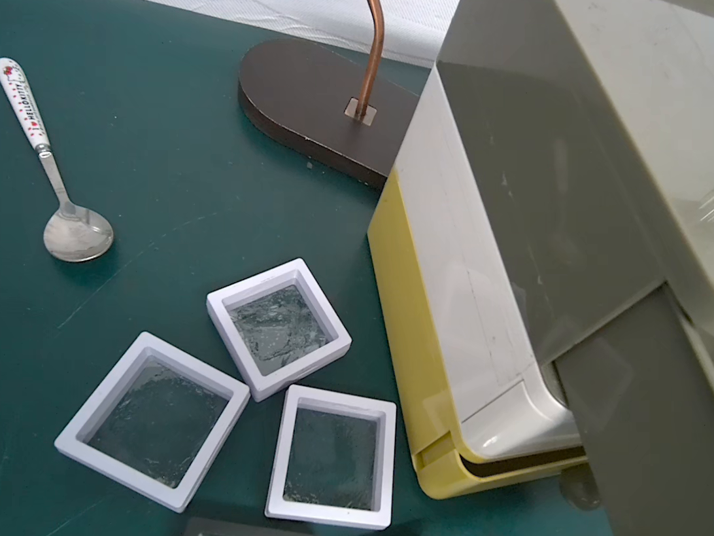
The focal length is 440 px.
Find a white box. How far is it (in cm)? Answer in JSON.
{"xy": [152, 353], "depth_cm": 25.2}
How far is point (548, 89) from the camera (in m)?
0.167
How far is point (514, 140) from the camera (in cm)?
18.7
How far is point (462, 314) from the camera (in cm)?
22.9
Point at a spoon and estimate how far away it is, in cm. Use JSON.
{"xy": [78, 236], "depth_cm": 26.6}
